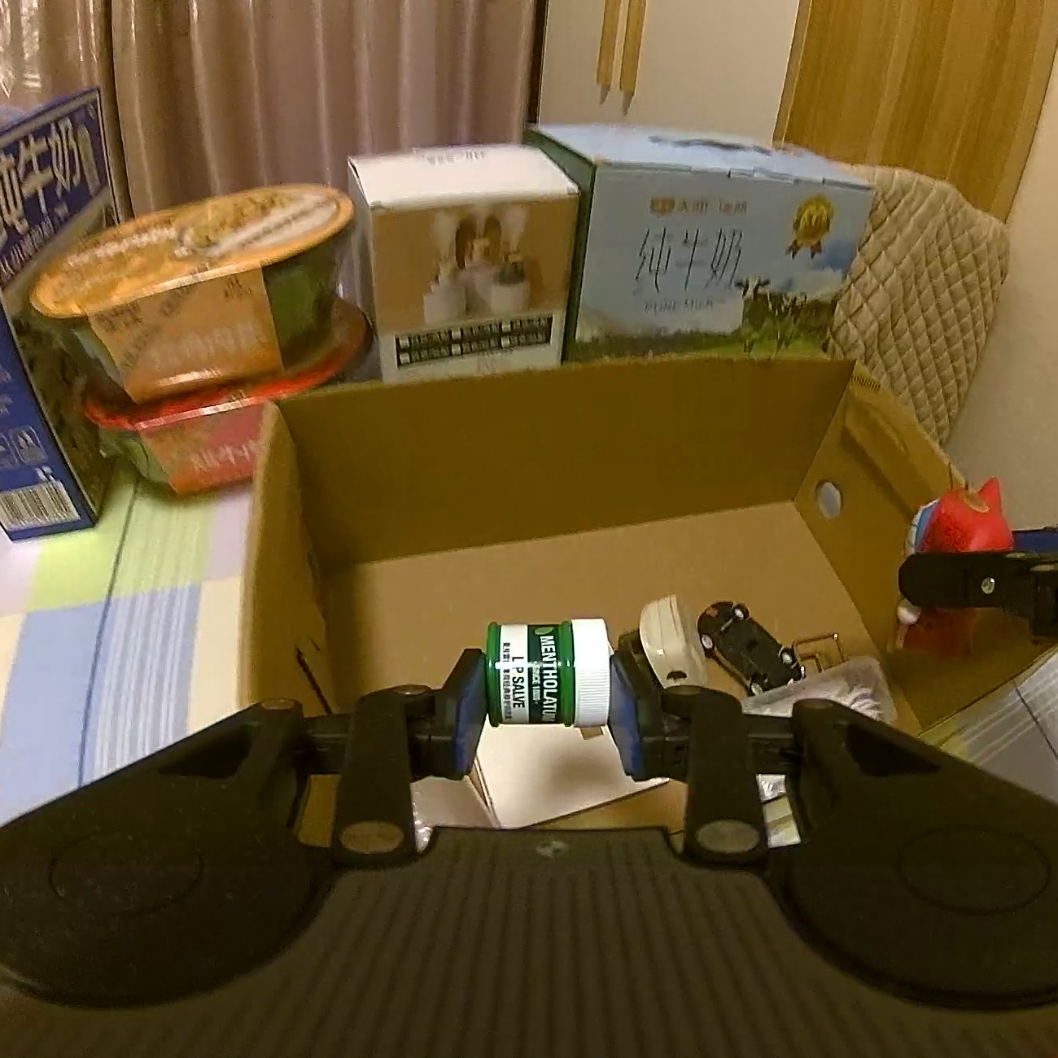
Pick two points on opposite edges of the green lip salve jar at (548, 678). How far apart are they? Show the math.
Actual span: about 2.4 cm
Opposite edges: (548, 624), (548, 723)
Span in pixels = 723 - 624 = 99 px
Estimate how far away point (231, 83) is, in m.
0.850
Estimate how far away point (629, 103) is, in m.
0.744
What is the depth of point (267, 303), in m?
0.283
